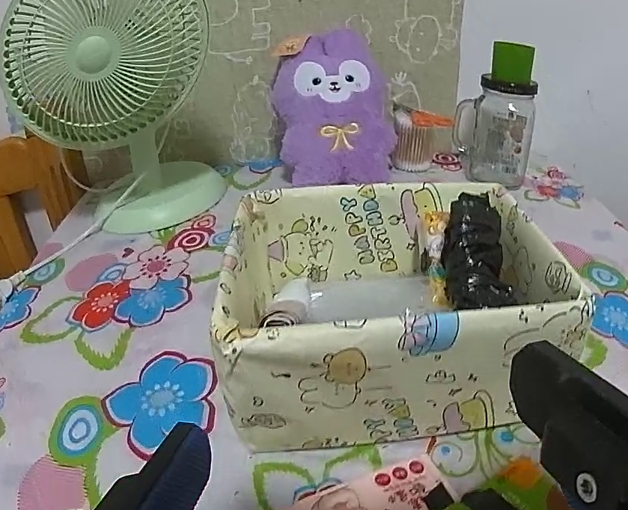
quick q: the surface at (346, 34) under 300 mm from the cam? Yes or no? no
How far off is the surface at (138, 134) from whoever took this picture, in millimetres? 448 mm
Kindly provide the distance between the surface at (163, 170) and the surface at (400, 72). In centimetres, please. 35.3 cm
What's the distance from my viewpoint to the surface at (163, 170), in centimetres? 60.1 cm
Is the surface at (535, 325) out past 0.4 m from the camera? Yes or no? no
